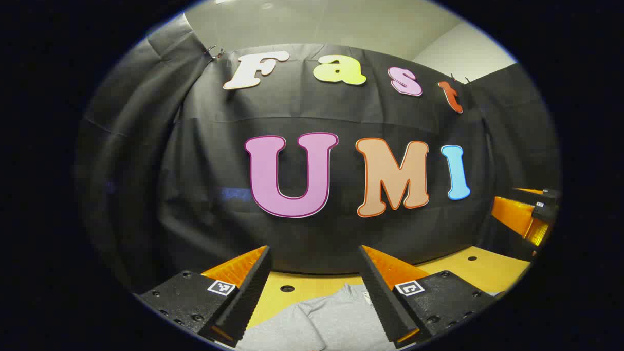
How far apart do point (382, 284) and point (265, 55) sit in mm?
1028

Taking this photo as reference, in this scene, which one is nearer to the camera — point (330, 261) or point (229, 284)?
point (229, 284)

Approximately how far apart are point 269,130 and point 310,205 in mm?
334

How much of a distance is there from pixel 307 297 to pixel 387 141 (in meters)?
0.708

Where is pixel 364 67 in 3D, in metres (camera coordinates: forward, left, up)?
(0.614, -0.252, 0.604)

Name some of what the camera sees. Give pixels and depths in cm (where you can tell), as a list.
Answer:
- yellow tabletop [475,266]
- small square black-and-white marker [221,287]: 5.7 cm
- grey sweatshirt [327,322]

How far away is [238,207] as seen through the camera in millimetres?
538

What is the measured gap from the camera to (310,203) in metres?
0.527

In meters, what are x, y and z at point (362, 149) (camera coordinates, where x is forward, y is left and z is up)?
(0.540, -0.172, 0.101)

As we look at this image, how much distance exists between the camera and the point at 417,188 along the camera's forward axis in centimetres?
53.1

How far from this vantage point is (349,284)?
0.480 m

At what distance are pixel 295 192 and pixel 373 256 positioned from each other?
0.441 m

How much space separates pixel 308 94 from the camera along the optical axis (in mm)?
598

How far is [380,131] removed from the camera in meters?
0.574

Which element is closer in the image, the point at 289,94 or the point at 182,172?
the point at 182,172

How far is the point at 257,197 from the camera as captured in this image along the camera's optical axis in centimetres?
53.9

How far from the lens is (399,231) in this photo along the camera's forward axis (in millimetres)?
519

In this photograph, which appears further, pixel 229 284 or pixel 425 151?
pixel 425 151
